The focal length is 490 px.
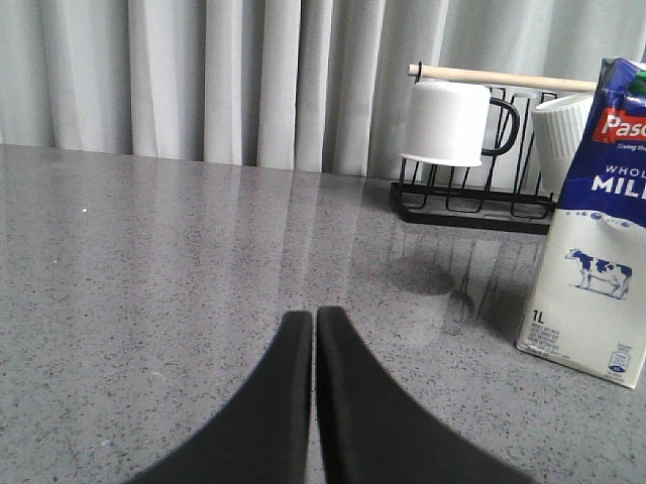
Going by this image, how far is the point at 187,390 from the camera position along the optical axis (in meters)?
0.29

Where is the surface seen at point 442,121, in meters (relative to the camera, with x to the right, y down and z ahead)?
(0.130, -0.107, 0.541)

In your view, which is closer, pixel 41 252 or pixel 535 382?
pixel 535 382

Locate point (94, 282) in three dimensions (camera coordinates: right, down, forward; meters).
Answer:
(-0.180, 0.050, 0.391)

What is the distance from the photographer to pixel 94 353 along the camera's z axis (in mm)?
311

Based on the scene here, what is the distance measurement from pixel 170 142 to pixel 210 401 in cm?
56.4

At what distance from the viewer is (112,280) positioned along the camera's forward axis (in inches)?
15.58

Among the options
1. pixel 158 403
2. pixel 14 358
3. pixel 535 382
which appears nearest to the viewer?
pixel 158 403

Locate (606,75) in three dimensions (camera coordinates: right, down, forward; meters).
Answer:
(0.173, -0.089, 0.306)

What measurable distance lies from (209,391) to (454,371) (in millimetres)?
158

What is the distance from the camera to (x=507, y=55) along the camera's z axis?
0.70 meters

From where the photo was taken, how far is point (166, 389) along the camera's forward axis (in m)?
0.29

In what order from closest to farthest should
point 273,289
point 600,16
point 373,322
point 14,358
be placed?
point 14,358
point 373,322
point 273,289
point 600,16

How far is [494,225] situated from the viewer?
606mm

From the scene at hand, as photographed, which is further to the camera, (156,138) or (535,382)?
(156,138)

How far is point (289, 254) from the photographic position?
477 mm

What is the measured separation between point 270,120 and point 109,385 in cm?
53.5

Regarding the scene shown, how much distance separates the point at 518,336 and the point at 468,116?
26.4cm

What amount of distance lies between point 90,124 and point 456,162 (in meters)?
0.55

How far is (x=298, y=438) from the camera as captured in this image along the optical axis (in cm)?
7.0

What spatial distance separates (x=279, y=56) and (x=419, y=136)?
0.28 meters

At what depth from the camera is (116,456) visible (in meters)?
0.24

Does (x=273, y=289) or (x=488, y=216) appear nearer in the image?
(x=273, y=289)
